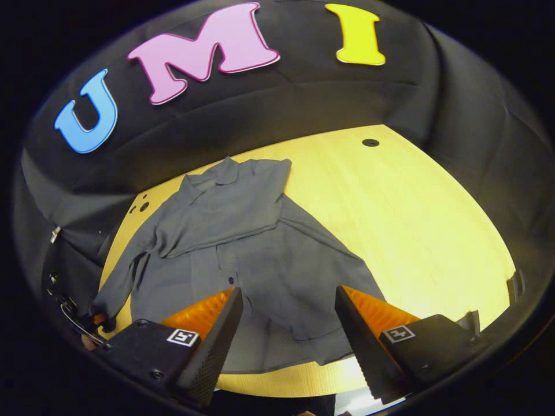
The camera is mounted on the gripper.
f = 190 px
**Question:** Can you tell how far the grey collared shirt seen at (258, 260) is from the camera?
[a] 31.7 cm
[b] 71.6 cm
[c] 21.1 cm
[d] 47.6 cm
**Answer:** a

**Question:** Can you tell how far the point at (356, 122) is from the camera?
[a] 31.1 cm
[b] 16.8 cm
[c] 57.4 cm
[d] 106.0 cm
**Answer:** c

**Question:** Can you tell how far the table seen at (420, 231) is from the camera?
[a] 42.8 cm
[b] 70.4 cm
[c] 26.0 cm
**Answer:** c

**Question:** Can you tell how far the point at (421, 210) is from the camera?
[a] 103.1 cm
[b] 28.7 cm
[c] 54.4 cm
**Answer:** b

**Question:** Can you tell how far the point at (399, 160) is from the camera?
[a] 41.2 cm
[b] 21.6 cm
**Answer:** a

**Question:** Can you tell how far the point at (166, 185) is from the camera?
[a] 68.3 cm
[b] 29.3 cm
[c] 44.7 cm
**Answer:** a

